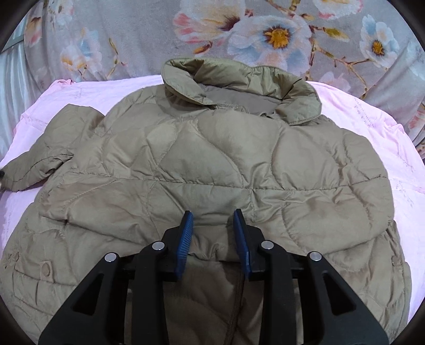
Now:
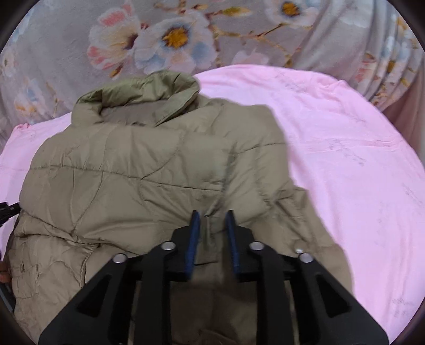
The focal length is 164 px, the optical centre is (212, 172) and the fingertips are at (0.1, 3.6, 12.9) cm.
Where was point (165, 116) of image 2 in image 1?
[301, 119]
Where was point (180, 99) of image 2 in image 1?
[314, 107]
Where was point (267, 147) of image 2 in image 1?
[383, 179]
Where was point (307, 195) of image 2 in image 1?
[395, 224]
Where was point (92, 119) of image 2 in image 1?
[195, 88]
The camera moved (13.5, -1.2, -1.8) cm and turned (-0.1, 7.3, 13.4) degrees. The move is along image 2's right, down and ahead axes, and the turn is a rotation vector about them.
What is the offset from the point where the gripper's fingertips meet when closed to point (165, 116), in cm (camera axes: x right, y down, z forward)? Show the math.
Match in image 1: (301, 119)
Lens distortion: too large to triangulate
Depth ≈ 20.8 cm
Right of the camera ≈ -6.4 cm
Down from the camera ≈ -7.7 cm
From the fingertips = (right, down, depth) - fingertips = (-6.4, -7.7, 20.8) - (0.1, 3.6, 12.9) = (-6.5, -11.3, 7.9) cm
Would closing now pinch that exact spot? no
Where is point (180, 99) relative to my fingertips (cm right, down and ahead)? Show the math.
Match in image 1: (314, 107)
Lens distortion: too large to triangulate
Depth ≈ 21.5 cm
Right of the camera ≈ -4.6 cm
Down from the camera ≈ -10.5 cm
From the fingertips = (right, down, depth) - fingertips = (-4.6, -10.5, 21.5) - (0.1, 3.6, 12.9) = (-4.7, -14.1, 8.6) cm
Would closing now pinch that exact spot? no
